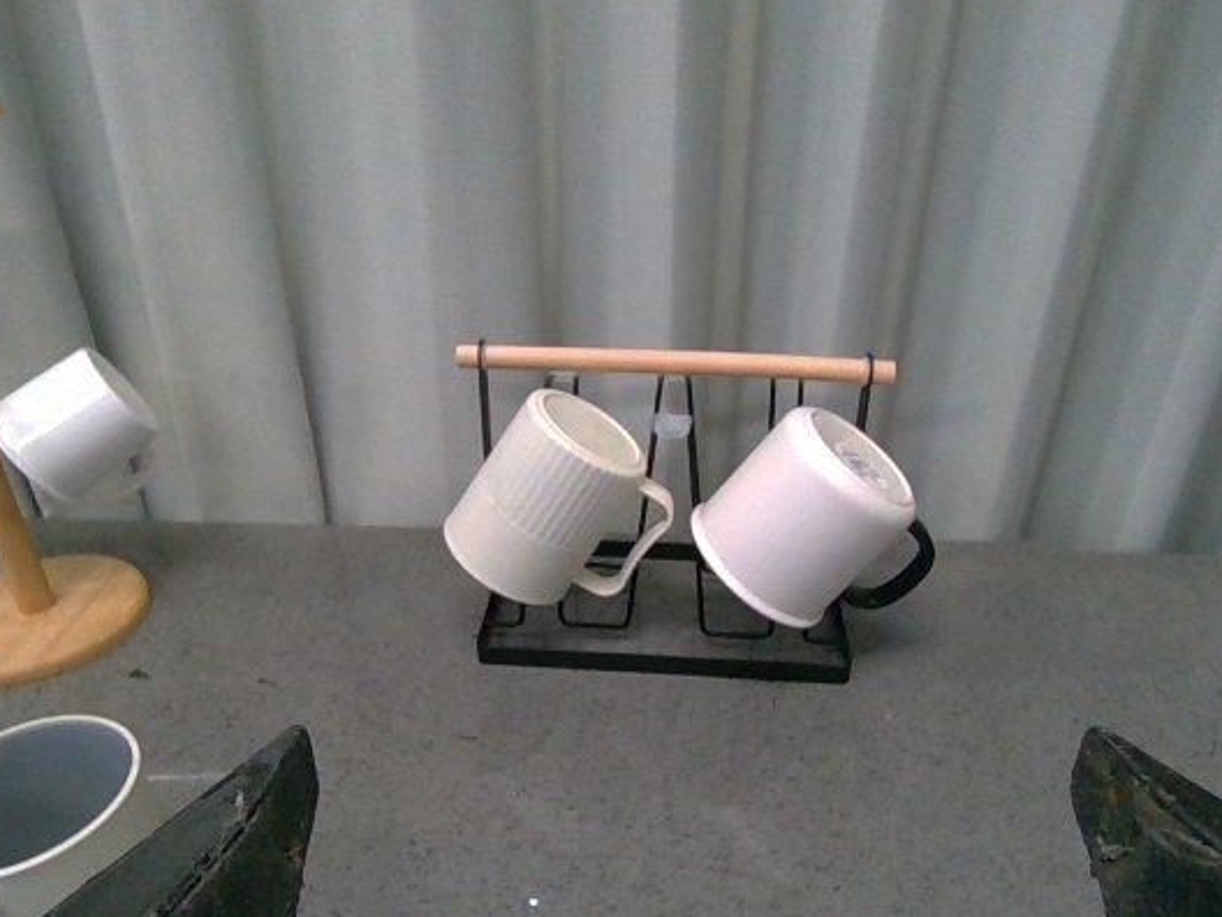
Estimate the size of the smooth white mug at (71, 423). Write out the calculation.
Actual span ~ 8.2 cm
Edge pixels: (41, 373), (115, 497)
Span in pixels = sqrt((115 - 41)**2 + (497 - 373)**2) = 144 px
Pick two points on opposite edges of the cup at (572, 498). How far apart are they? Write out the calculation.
Actual span ~ 11.5 cm
Edge pixels: (505, 597), (622, 427)
Span in pixels = sqrt((622 - 505)**2 + (597 - 427)**2) = 206 px
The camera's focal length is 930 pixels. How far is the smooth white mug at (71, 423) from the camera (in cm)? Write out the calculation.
Depth = focal length * actual span / span in pixels = 930 * 8.2 / 144 = 53.0 cm
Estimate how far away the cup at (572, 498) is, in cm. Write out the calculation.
Depth = focal length * actual span / span in pixels = 930 * 11.5 / 206 = 51.9 cm
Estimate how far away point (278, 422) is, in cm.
66.7
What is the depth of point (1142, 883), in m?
0.087
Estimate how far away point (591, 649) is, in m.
0.571
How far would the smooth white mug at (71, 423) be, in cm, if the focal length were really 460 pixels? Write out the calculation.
Depth = focal length * actual span / span in pixels = 460 * 8.2 / 144 = 26.2 cm
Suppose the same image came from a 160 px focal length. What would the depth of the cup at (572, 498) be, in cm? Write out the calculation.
Depth = focal length * actual span / span in pixels = 160 * 11.5 / 206 = 8.9 cm
